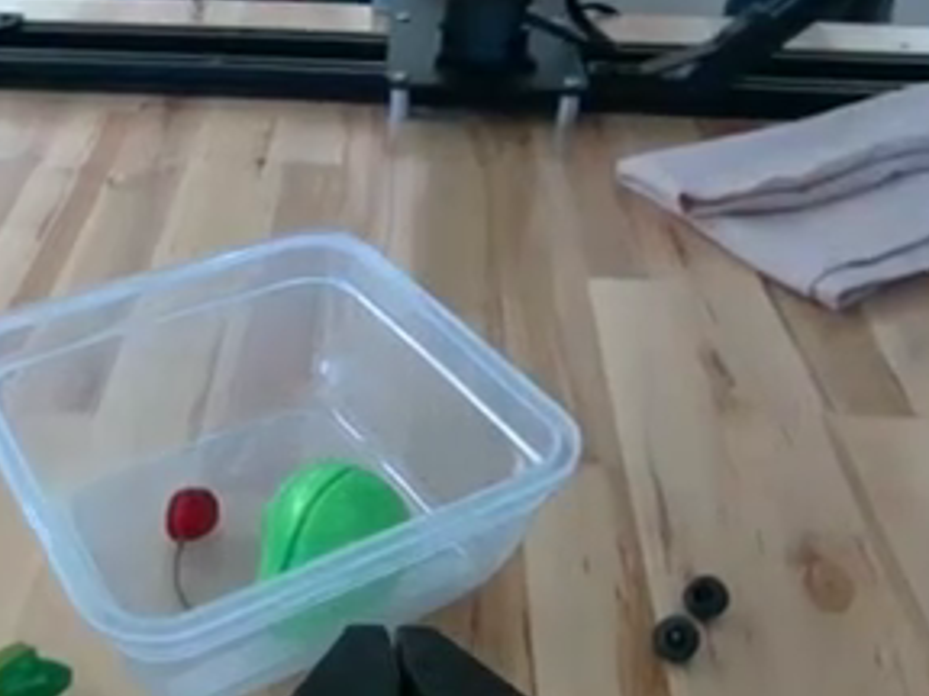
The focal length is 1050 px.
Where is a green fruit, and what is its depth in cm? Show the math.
Pixel: (333, 513)
Opposite edges: (263, 534), (385, 483)
Size in the image = sqrt((385 - 263)^2 + (534 - 483)^2) = 132 px
Actual size: about 4.4 cm
Depth = focal length * actual size / size in the image = 1050 * 4.4 / 132 = 35.0 cm
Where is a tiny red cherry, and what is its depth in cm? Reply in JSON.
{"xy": [188, 513], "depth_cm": 38.5}
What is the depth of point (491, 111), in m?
0.672
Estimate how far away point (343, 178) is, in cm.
60.5
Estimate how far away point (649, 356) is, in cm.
47.9
